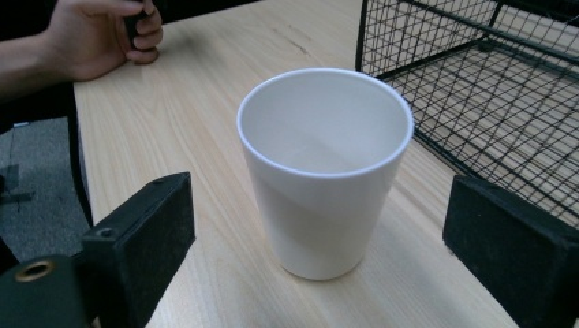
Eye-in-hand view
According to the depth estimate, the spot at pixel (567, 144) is 25 cm from the camera.
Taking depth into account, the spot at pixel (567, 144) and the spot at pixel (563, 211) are 8 cm apart.
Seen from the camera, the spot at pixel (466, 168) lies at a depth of 23 cm.
